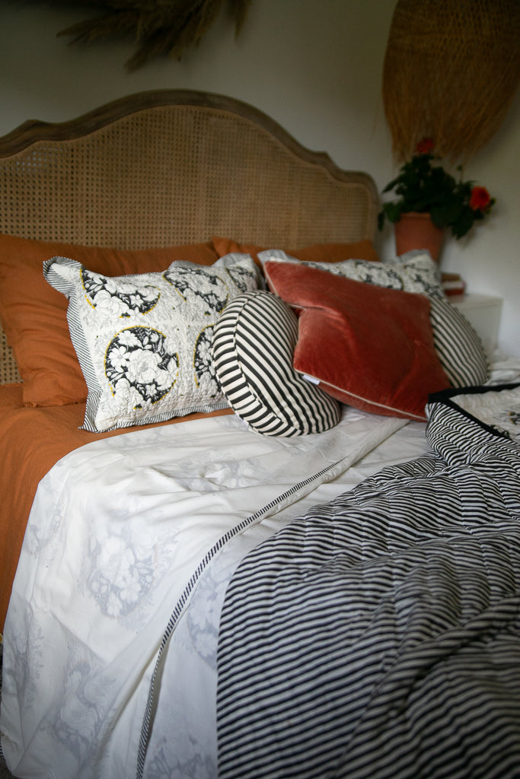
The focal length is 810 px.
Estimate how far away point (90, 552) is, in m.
1.743
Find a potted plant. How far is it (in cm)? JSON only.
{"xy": [431, 201], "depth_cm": 316.5}
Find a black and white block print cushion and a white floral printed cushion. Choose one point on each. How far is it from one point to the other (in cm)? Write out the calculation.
Black and white block print cushion: pixel (267, 368), depth ~ 203.1 cm
White floral printed cushion: pixel (148, 336), depth ~ 204.5 cm
Offset in the image plane ~ 31.1 cm
Depth offset = 204.5 - 203.1 = 1.4 cm
Total distance = sqrt(offset in the image plane**2 + depth offset**2) = sqrt(31.1**2 + 1.4**2) = 31.1 cm
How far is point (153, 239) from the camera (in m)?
2.580
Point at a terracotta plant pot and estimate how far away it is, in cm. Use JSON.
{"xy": [418, 234], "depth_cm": 324.6}
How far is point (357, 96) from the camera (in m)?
3.180
